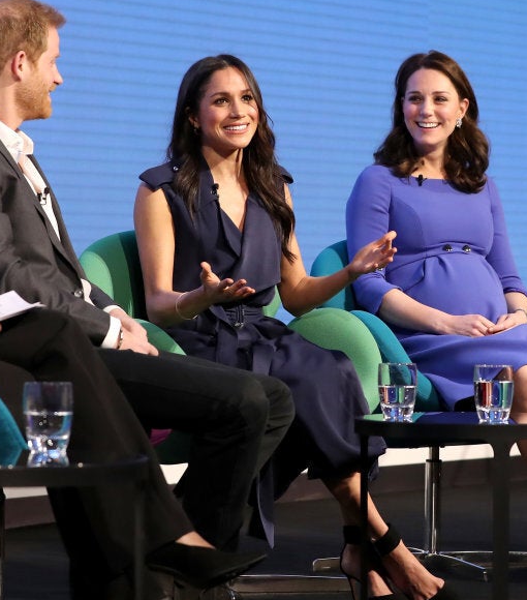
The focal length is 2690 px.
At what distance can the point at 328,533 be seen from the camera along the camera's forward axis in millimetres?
8816

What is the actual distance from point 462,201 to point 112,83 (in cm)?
159

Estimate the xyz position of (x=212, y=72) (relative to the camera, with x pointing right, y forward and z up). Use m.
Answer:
(-0.14, 7.23, 0.61)

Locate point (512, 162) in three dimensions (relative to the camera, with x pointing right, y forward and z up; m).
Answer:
(1.11, 12.01, 0.61)

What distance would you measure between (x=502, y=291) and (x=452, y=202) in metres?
0.32

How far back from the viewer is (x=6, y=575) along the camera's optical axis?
23.5ft

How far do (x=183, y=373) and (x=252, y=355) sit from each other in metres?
1.07

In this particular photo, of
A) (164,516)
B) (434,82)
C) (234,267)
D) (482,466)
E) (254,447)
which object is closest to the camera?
(164,516)

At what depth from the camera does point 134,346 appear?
590 cm

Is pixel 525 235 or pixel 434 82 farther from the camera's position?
pixel 525 235

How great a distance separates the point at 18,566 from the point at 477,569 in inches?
50.0

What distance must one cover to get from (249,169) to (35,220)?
1.54 metres

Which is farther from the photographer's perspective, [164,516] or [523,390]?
[523,390]

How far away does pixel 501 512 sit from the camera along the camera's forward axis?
5.17m

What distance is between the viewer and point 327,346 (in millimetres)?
7165

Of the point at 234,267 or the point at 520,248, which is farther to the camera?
the point at 520,248

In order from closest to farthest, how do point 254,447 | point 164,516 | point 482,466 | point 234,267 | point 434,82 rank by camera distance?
point 164,516 → point 254,447 → point 234,267 → point 434,82 → point 482,466

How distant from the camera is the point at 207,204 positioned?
708 cm

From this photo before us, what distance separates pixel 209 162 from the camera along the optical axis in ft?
23.8

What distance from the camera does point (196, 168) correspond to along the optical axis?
7.19 meters

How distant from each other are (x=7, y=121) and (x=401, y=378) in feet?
3.59

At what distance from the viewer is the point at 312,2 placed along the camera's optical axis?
10.5 metres

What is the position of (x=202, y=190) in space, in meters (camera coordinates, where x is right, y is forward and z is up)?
(-0.16, 7.12, 0.29)
